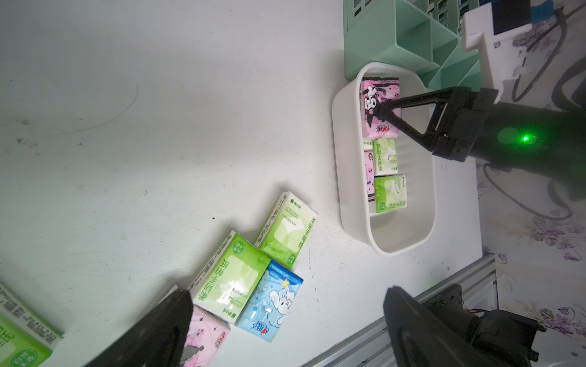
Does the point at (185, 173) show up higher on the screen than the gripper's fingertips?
Yep.
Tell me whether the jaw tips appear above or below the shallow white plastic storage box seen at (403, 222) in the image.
The jaw tips appear below the shallow white plastic storage box seen at (403, 222) in the image.
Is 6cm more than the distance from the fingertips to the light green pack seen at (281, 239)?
nope
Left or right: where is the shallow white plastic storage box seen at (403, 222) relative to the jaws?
right
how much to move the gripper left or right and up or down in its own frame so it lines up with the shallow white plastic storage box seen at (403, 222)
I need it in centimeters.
It's 19.5cm to the right and 12.7cm down in the gripper's frame.
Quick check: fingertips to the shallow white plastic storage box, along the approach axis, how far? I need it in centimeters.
Roughly 21.8cm ahead of the tips.
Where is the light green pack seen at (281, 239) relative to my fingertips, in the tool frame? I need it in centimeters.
The TCP reaches the light green pack seen at (281, 239) after a tool-frame translation of 0.9cm to the left, 7.8cm down and 12.5cm forward.
